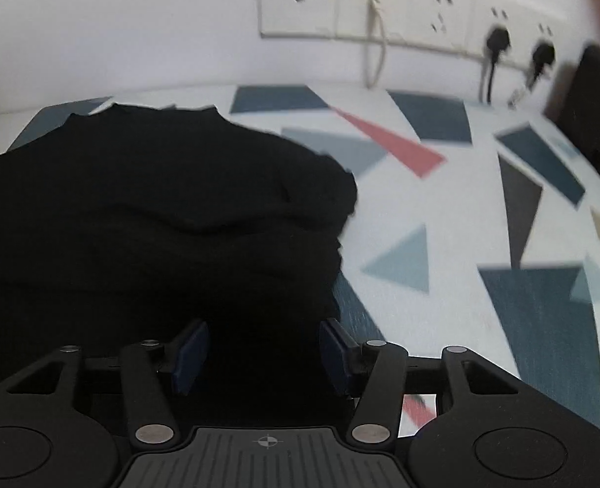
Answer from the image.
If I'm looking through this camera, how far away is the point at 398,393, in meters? 0.072 meters
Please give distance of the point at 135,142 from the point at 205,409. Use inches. 9.9 inches
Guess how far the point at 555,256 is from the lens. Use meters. 0.248 meters
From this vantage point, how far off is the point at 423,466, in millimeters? 48 millimeters
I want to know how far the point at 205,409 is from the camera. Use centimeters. 14.5 centimeters
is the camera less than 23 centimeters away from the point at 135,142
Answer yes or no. No
